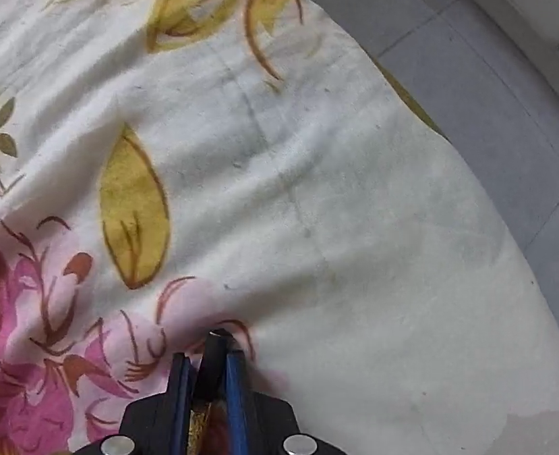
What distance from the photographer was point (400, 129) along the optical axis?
13.3 cm

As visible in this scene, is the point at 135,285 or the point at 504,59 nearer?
the point at 135,285

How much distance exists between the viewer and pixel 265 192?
12.8 cm

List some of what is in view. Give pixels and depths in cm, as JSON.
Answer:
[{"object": "floral tablecloth", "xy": [350, 223], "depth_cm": 12.7}]

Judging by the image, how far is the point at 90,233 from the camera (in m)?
0.124

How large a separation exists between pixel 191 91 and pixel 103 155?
36 millimetres

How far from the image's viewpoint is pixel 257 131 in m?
0.130

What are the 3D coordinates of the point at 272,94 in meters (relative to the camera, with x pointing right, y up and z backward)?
(-0.001, 0.043, -0.132)

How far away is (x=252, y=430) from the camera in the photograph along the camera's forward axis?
0.266ft

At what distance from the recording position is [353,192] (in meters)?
0.129

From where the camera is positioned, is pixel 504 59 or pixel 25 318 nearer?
pixel 25 318

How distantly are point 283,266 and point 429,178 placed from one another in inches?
2.23

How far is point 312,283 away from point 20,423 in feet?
0.373

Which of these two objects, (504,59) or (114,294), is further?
(504,59)

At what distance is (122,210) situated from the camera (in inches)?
4.95

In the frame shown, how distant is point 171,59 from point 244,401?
0.111m

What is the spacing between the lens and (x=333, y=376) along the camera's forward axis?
4.80 inches

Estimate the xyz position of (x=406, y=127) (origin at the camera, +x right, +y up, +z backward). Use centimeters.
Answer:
(4.3, 3.4, -13.3)
